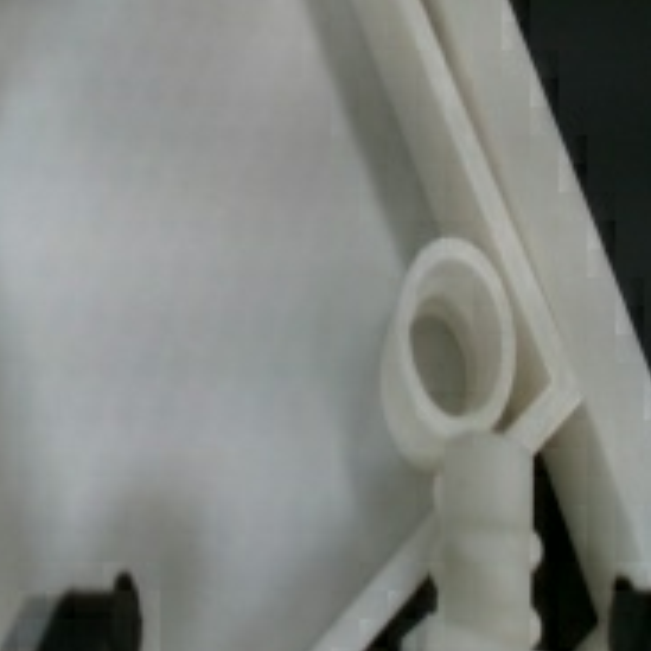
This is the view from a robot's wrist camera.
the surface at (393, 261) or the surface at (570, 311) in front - the surface at (570, 311)
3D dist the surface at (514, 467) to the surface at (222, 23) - 5 inches
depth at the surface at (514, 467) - 5 inches
